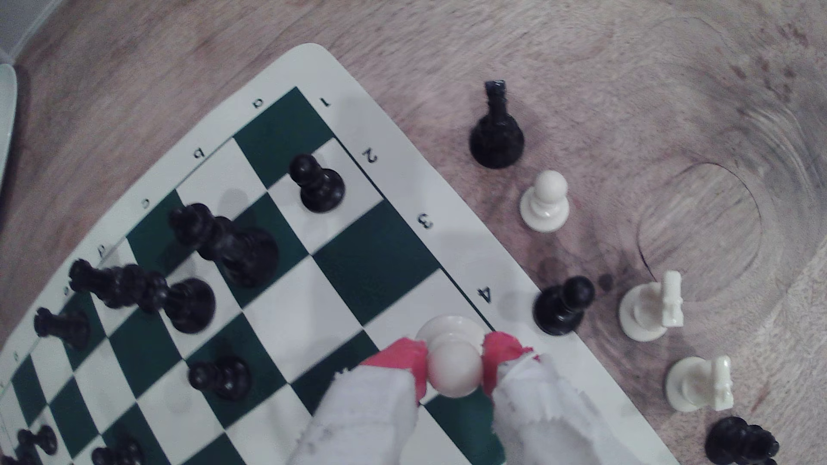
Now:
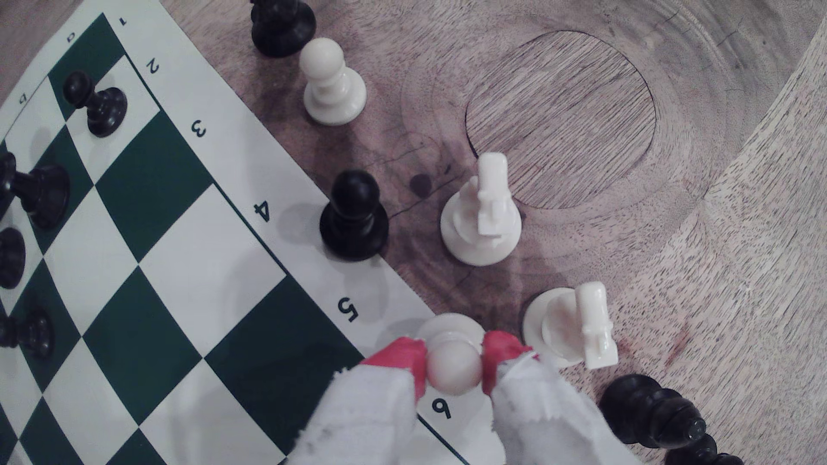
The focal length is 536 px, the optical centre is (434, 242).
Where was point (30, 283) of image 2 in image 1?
[222, 332]
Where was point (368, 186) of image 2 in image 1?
[589, 290]
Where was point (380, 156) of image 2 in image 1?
[577, 259]
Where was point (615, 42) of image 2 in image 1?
[738, 172]
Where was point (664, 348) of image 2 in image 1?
[752, 399]
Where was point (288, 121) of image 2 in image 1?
[505, 224]
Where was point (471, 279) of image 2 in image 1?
[635, 350]
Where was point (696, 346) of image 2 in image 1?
[772, 397]
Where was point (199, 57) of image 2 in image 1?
[417, 154]
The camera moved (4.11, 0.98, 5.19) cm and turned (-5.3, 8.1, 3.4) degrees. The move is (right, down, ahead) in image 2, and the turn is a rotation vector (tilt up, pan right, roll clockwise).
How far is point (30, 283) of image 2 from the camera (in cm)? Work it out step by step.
Match in image 1: (222, 332)
Lens distortion: too large to triangulate
Estimated depth ≈ 14.1 cm
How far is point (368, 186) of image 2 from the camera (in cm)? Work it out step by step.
Match in image 1: (589, 290)
Lens distortion: small
With the camera's turn undone = (589, 290) rotated by (5.3, -8.1, -3.4) degrees = (510, 233)
Parallax in x = 510 − 368 = 142 px
Pixels from centre = 510 − 434 = 76 px
Depth = (focal length × move right − pixels from centre × move ahead) / parallax = (536 × 4.11 − 76 × 5.19) / 142 = (2202.96 − 394.44) / 142 = 1808.52 / 142 = 12.7 cm
